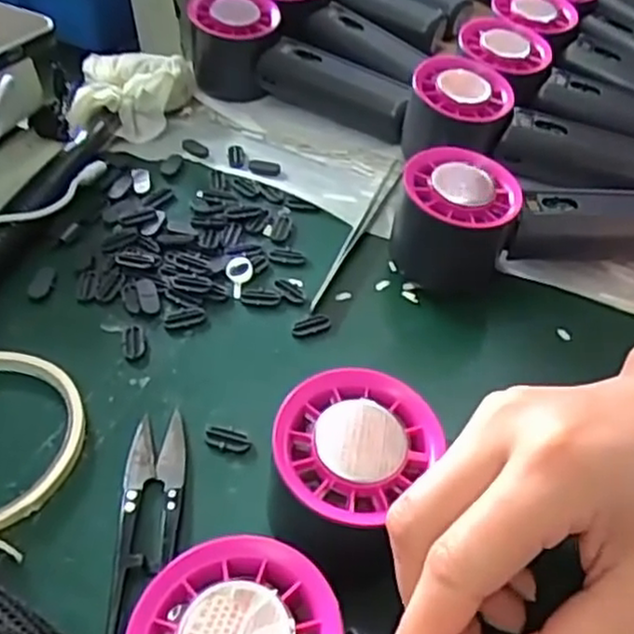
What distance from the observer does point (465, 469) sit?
0.649 feet

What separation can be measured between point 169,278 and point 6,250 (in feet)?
0.268

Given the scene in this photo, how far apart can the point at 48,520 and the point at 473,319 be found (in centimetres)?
20.3

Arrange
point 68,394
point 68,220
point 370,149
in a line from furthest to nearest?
point 370,149, point 68,220, point 68,394

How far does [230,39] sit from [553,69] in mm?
199

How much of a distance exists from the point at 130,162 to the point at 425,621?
1.063 ft

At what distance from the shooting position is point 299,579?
0.706ft

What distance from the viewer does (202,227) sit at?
15.21 inches

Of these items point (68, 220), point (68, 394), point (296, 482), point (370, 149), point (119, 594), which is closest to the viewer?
point (296, 482)

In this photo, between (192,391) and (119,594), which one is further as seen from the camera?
(192,391)

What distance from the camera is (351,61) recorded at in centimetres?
44.2

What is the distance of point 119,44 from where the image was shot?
0.521 metres

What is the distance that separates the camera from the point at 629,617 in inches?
7.43

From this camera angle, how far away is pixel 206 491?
288mm

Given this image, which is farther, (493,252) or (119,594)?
(493,252)

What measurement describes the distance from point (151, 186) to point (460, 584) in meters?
0.301

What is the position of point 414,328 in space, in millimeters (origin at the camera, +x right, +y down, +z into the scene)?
(48, 5, 350)

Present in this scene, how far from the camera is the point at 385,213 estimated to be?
1.304 ft

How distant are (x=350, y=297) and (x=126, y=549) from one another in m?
0.154

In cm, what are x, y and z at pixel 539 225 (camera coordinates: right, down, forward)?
(11.0, -4.5, 34.1)

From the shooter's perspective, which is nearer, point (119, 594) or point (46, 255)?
point (119, 594)

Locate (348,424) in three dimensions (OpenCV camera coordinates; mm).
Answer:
(11, 36, 242)

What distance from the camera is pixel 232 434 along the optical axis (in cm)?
30.4
